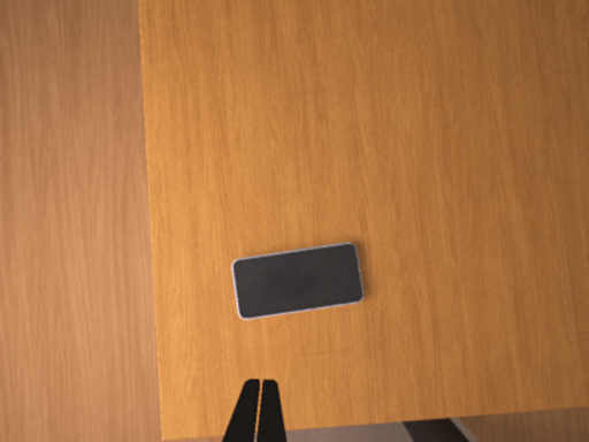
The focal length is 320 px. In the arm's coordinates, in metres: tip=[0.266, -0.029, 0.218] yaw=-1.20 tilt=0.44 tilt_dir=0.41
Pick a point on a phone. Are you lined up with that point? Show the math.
Phone: at (297, 281)
Spot straight below the gripper: (285, 282)
Gap right in the picture: about 0.015 m
Gap up in the picture: about 0.002 m
Picture right, in the arm's axes = (cos(yaw), sin(yaw)) = (cos(-1.20), sin(-1.20)) = (0.362, -0.932)
Picture up, in the arm's axes = (-sin(yaw), cos(yaw)) = (0.932, 0.362)
Move = gap right * picture right + gap up * picture up = 0.015 * (0.362, -0.932) + 0.002 * (0.932, 0.362) = (0.007, -0.013) m
Goal = tip + move = (0.266, -0.029) + (0.007, -0.013) = (0.273, -0.042) m
Length of the move = sqrt(0.007^2 + (-0.013)^2) = 0.015 m
Lined up (within 0.02 m)? 0.015 < 0.02, so yes
